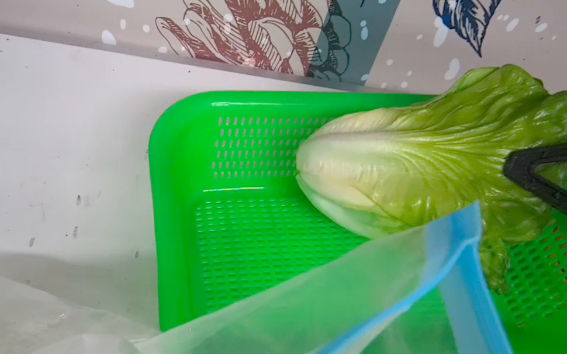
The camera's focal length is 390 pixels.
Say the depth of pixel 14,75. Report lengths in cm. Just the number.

42.9

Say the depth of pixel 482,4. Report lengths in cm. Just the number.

59.6

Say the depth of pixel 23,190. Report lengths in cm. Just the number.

35.0

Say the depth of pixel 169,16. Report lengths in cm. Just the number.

53.1

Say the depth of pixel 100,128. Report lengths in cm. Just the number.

42.3

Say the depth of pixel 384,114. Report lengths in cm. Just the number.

37.1

